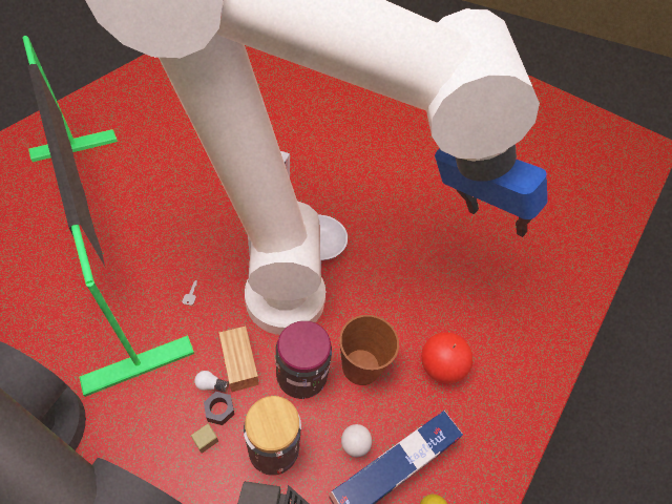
Q1. Need depth of pixel x=342, y=446 from the camera. Reply in plain English.
A1. Approximately 683 mm.

Q2. Depth-wise, which is further back, pixel x=295, y=432 or the nut at x=215, y=400? Reply in plain English.
A2. Probably the nut at x=215, y=400.

Q3. Estimate the distance that separates the jar at x=272, y=435 and the block at x=205, y=438. Reply in plain English.
A3. approx 140 mm

Q4. Report the depth value at the block at x=205, y=438. Reply in plain English.
A4. About 674 mm.

Q5. Say whether pixel x=144, y=72 sits closer to the lens than pixel x=402, y=455 does. True or false?
A5. false

